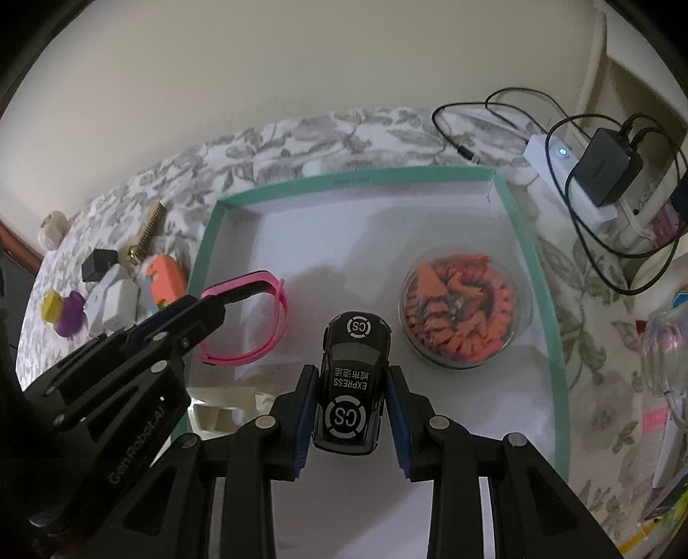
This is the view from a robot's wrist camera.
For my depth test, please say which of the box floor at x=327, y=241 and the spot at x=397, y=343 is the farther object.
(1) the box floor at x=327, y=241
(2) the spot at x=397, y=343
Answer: (1)
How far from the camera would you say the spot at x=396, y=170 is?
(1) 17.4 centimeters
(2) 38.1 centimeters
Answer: (1)
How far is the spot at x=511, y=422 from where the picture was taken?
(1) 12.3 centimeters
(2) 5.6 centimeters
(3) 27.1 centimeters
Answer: (1)
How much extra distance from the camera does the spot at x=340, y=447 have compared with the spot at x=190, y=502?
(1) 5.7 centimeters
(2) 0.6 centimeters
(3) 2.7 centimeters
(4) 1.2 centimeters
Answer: (1)
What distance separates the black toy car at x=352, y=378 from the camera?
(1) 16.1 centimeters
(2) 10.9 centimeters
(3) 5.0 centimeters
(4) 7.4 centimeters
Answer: (2)
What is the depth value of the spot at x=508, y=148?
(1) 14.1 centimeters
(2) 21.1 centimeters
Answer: (2)
